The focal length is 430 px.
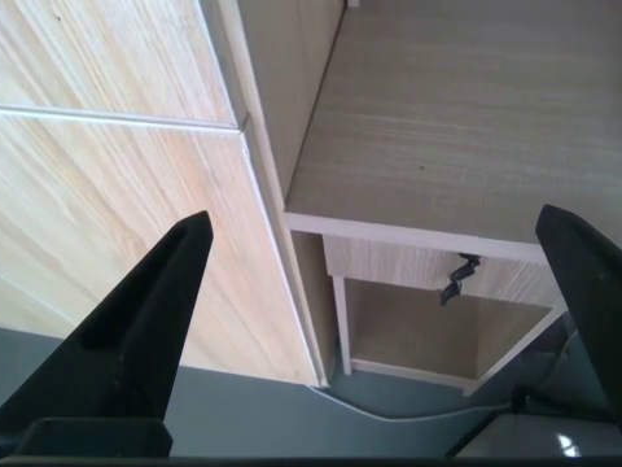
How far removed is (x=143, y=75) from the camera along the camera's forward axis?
0.26m

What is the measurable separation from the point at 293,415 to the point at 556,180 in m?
0.77

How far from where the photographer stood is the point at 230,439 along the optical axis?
36.31 inches

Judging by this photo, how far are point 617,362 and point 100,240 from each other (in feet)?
1.54

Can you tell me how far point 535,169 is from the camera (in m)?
0.38

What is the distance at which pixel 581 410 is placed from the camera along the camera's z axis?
88.1 centimetres

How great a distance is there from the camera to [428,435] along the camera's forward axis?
89.2 centimetres

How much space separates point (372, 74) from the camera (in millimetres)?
466

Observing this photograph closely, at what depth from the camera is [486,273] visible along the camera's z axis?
41.9cm

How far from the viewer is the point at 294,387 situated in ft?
3.16

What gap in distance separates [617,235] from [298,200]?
0.27 metres

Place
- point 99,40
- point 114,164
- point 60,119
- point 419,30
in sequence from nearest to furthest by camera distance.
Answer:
point 99,40 → point 60,119 → point 114,164 → point 419,30

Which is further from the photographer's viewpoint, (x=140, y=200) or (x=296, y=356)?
(x=296, y=356)

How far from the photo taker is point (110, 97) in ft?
0.91

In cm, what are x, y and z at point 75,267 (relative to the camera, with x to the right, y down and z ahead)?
(-29.1, 4.3, 53.5)

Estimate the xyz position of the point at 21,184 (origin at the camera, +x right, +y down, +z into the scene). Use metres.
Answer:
(-0.257, -0.043, 0.387)

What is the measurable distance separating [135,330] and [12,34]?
24.8 centimetres

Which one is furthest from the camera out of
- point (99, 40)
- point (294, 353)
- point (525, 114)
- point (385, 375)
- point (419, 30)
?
point (385, 375)

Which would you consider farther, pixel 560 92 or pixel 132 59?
pixel 560 92

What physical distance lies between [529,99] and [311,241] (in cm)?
27.9

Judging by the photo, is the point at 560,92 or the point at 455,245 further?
the point at 560,92

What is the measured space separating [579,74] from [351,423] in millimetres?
784

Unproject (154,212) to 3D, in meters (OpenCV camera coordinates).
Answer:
(-0.140, -0.019, 0.388)
